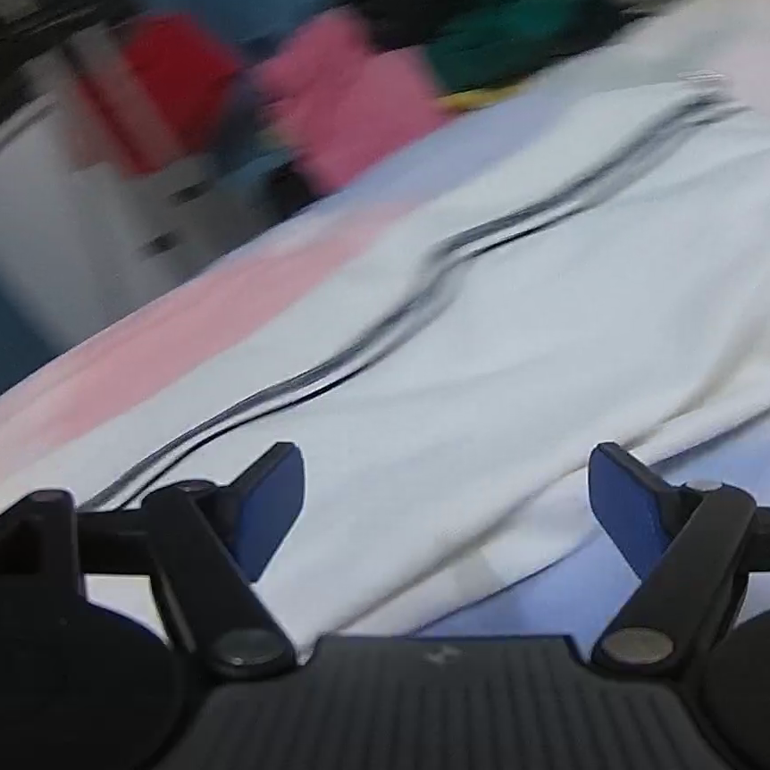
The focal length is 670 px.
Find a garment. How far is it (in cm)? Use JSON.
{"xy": [347, 104], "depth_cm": 114.3}
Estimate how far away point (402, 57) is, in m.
1.14
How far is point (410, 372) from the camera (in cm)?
36.1
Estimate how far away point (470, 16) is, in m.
1.10
